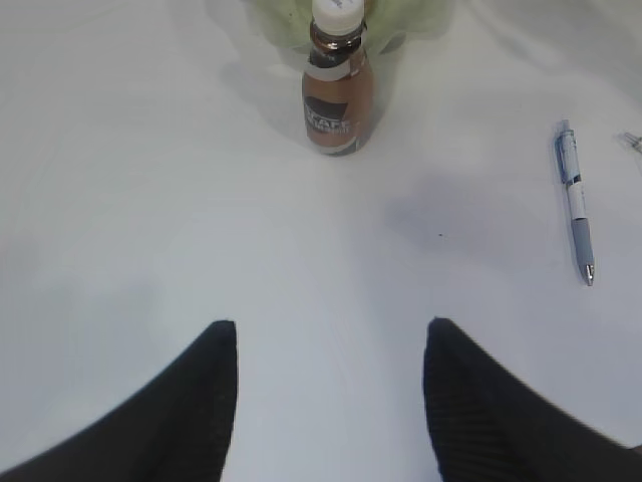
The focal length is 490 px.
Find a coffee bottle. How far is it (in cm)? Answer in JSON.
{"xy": [337, 77], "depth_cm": 34.5}
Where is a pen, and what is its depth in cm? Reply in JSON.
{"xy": [567, 148], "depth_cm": 43.4}
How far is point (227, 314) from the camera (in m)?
0.406
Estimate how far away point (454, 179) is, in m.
0.438
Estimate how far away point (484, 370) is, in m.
0.093
